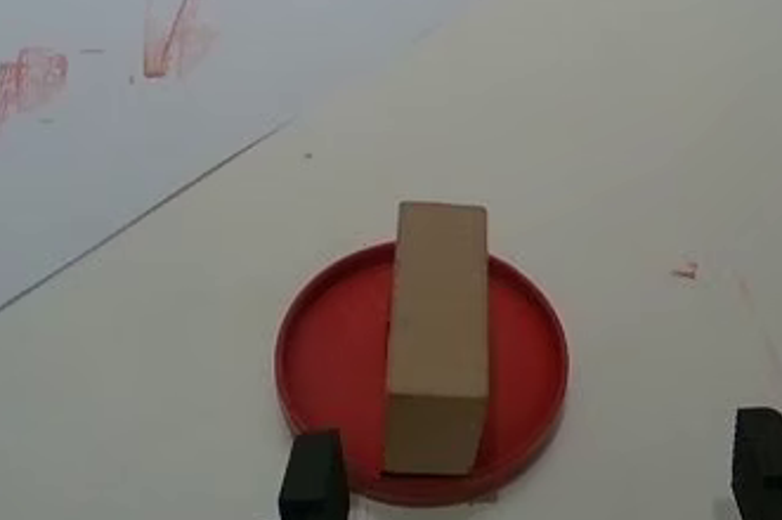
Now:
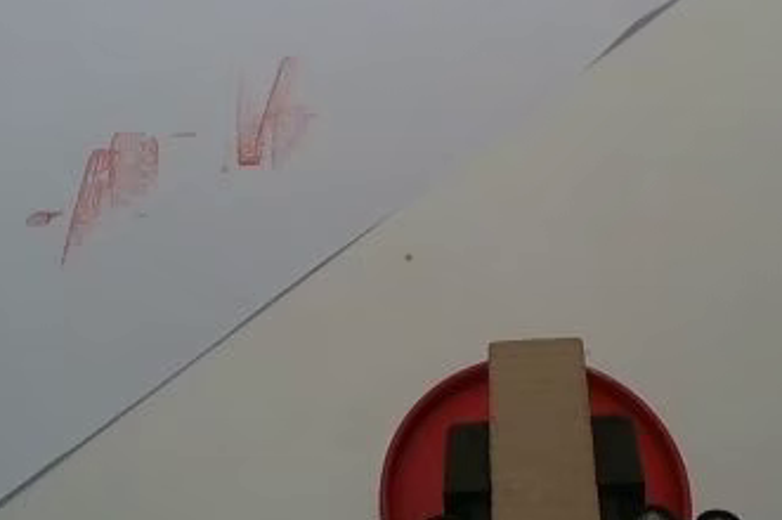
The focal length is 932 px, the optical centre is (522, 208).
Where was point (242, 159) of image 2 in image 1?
[148, 72]
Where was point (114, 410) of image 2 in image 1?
[19, 287]
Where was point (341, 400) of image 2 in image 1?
[239, 278]
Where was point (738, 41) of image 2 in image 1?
out of view
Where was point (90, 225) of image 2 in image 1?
out of view
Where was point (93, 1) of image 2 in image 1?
out of view
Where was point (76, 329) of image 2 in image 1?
out of view
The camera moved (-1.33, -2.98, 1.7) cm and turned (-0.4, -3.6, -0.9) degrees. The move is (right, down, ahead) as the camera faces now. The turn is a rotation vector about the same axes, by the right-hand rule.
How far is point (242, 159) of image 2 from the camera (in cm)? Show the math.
In image 1: (148, 72)
Lens distortion: small
With the camera's turn undone = (148, 72) rotated by (0.4, 3.6, 0.9) degrees = (216, 63)
Disparity in y = 63 - 159 = -96 px
Pixels from centre = 63 - 208 = -145 px
Depth = (focal length * move down - pixels from centre * move ahead) / disparity = (932 * (-2.98) - (-145) * 1.7) / (-96) = (-2777.36 - (-246.5)) / (-96) = -2530.86 / (-96) = 26.4 cm
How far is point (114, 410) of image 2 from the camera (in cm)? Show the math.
In image 1: (19, 287)
Lens distortion: small
With the camera's turn undone = (19, 287) rotated by (0.4, 3.6, 0.9) degrees = (91, 271)
Disparity in y = 271 - 410 = -139 px
Pixels from centre = 271 - 208 = 63 px
Depth = (focal length * move down - pixels from centre * move ahead) / disparity = (932 * (-2.98) - 63 * 1.7) / (-139) = (-2777.36 - 107.1) / (-139) = -2884.46 / (-139) = 20.8 cm
